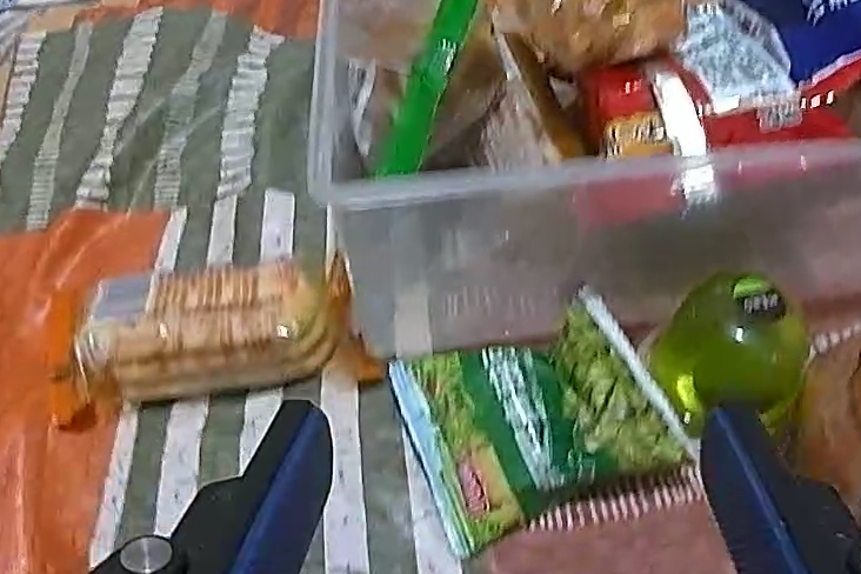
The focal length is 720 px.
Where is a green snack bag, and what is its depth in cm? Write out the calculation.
Position in the image: (508, 432)
Endpoints: (421, 462), (642, 369)
Size in the image = √((642 − 421)² + (462 − 369)²) = 240 px
Actual size ≈ 6.6 cm
Depth = focal length × actual size ÷ size in the image = 720 × 6.6 ÷ 240 = 19.8 cm
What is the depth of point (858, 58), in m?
0.238
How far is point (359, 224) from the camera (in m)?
0.175
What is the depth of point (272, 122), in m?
0.283
